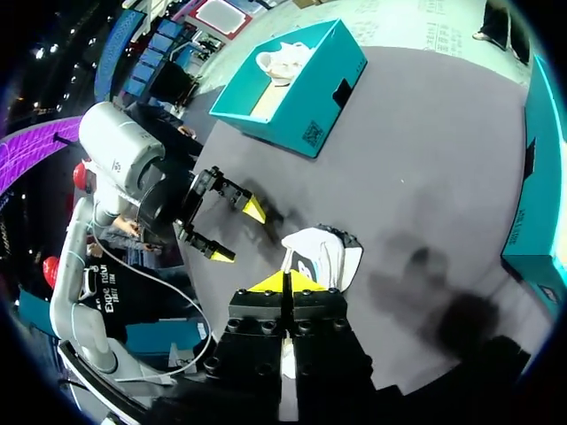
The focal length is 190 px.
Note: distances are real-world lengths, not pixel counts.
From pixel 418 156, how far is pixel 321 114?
0.635 ft

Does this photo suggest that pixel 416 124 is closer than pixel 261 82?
Yes

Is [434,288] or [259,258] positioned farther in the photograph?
[259,258]

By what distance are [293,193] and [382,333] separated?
0.32 meters

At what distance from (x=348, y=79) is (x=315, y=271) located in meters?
0.38

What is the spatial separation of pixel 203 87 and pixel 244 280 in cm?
628.5

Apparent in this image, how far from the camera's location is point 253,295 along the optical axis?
0.260ft

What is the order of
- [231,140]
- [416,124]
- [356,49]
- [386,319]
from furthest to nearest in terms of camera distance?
[231,140]
[356,49]
[416,124]
[386,319]

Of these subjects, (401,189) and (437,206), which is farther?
(401,189)

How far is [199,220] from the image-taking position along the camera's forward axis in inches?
26.60

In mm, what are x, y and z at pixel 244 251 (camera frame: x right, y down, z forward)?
(-107, 119, 455)

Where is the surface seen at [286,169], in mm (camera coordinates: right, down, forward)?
(-2, -79, 425)

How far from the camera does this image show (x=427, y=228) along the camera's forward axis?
0.698 ft

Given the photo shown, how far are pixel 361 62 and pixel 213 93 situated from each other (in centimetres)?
466.9

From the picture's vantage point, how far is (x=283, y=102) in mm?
264

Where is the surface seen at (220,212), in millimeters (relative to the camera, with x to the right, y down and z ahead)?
(-216, 26, 578)

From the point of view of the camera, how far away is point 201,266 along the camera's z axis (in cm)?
59.4

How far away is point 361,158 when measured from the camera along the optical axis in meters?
0.31

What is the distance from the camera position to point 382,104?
29.6cm

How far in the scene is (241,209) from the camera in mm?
246

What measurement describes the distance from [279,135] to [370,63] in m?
0.31

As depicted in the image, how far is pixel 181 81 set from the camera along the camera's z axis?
15.341ft

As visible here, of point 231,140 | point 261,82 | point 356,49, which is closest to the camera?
point 356,49
